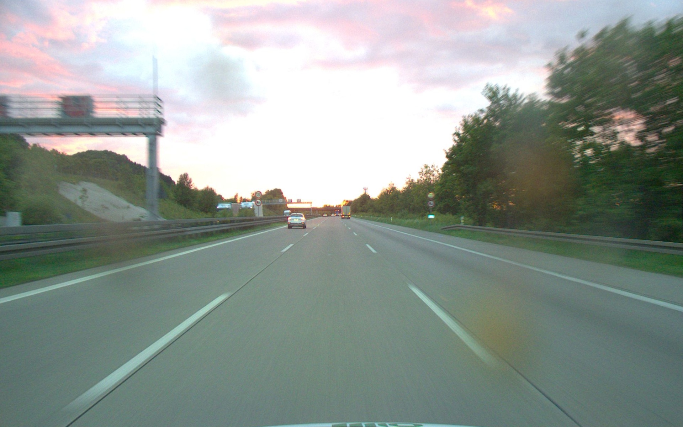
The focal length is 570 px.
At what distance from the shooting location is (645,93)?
22.8 metres

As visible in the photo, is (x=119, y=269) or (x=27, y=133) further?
(x=27, y=133)

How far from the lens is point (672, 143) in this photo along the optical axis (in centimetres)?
2595

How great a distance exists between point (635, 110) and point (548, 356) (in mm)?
20016

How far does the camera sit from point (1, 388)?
202 inches

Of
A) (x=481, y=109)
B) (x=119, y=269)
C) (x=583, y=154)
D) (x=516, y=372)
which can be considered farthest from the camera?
(x=481, y=109)

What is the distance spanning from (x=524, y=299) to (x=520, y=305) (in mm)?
763

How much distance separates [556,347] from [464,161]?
1843 inches

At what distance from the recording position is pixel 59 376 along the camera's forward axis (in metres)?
5.42

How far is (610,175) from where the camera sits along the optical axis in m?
27.2

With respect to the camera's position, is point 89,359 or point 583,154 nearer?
point 89,359

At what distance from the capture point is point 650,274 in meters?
14.8

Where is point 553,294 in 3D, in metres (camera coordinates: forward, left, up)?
(11.27, -4.05, -1.57)

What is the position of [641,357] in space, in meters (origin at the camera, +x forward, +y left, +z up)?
(6.28, -3.22, -1.54)

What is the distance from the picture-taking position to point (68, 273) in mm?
14492

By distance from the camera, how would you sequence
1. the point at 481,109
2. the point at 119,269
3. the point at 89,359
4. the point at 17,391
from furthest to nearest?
the point at 481,109 > the point at 119,269 > the point at 89,359 > the point at 17,391

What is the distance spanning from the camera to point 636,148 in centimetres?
2499

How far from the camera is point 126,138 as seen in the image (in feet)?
93.5

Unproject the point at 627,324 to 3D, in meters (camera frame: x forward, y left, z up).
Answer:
(8.16, -3.98, -1.55)

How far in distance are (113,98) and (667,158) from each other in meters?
24.9

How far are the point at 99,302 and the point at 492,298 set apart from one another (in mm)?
7011

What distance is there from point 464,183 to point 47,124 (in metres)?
38.4

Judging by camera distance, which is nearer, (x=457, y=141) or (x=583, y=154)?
(x=583, y=154)
